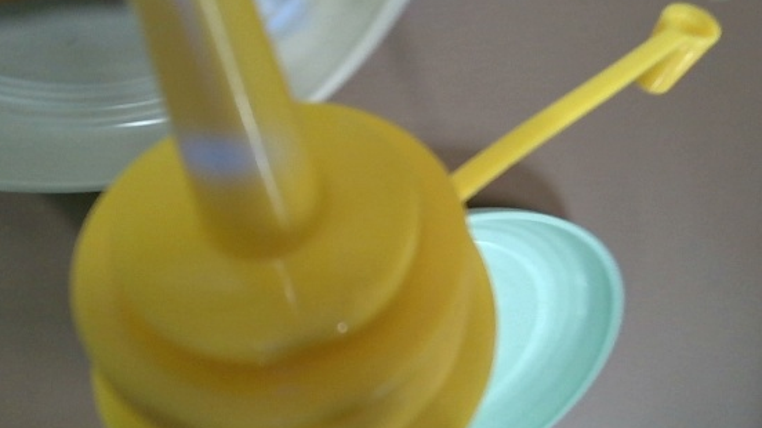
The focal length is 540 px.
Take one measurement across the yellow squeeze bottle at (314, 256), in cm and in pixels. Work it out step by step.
Actual size ≈ 6.7 cm
Edges: (83, 228), (486, 278)
Size in the image = √((486 - 83)² + (278 - 228)²) = 406 px
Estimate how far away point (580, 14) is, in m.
0.208
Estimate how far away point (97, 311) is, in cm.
7.8
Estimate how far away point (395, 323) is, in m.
0.078
